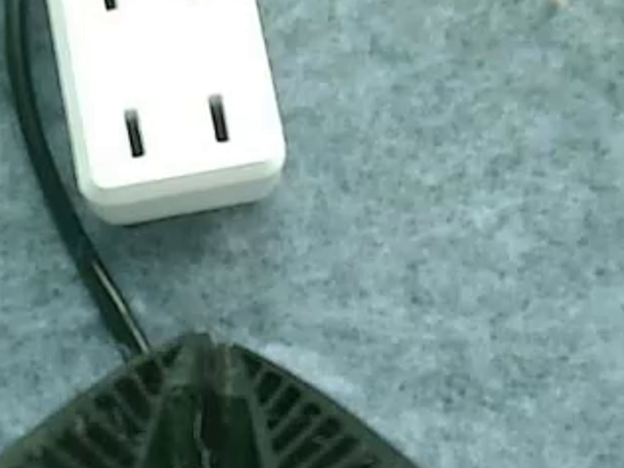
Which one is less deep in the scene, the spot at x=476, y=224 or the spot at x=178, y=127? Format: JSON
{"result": "spot at x=178, y=127"}
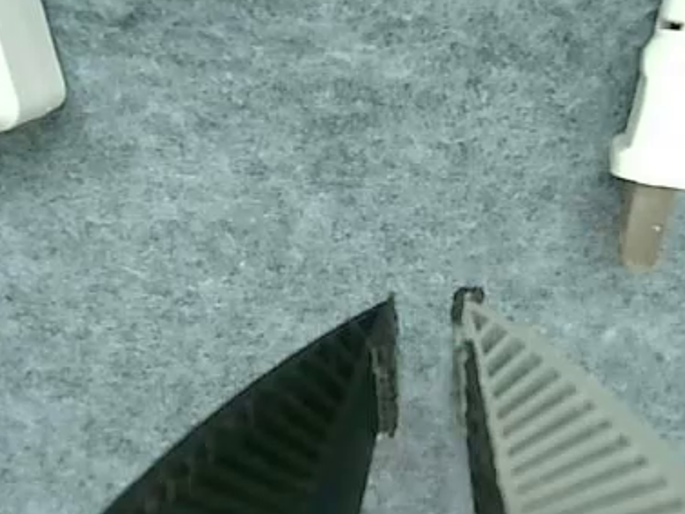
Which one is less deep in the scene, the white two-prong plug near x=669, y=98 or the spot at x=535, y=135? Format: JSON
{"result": "white two-prong plug near x=669, y=98"}
